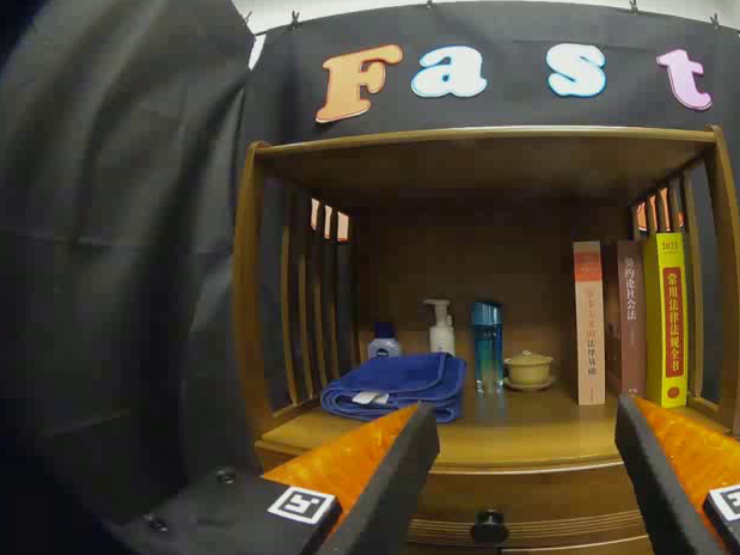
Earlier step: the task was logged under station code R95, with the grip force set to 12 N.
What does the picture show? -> A gripper faces a wooden cabinet holding a folded blue towel, bottles, a lidded cup and three books, with colorful letters on the black cloth behind it.
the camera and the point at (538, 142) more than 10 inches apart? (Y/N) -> Y.
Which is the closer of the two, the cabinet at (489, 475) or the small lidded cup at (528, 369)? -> cabinet
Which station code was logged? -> The station code logged was R95.
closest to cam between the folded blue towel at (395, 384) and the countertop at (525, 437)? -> countertop
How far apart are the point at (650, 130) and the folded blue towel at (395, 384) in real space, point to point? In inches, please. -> 19.5
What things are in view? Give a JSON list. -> ["wooden cabinet", "folded blue towel", "bottle with dark blue cap", "white pump bottle", "teal bottle", "lidded cup on saucer", "three books", "drawer knob", "colorful letters", "black cloth", "gripper fingers"]
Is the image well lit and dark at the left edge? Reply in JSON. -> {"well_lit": true, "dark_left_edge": true}
